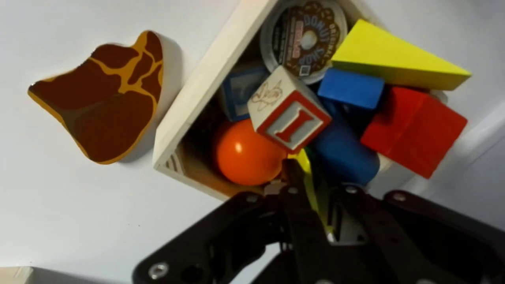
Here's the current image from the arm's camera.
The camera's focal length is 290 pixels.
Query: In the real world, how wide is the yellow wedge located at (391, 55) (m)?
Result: 0.022m.
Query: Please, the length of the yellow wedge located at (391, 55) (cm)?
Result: 5.7cm.
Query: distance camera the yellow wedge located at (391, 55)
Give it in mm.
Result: 138mm.
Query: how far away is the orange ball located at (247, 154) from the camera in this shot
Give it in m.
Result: 0.169m.
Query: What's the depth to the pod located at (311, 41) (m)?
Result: 0.155m.
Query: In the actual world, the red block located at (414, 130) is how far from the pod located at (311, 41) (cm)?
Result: 7.2cm.
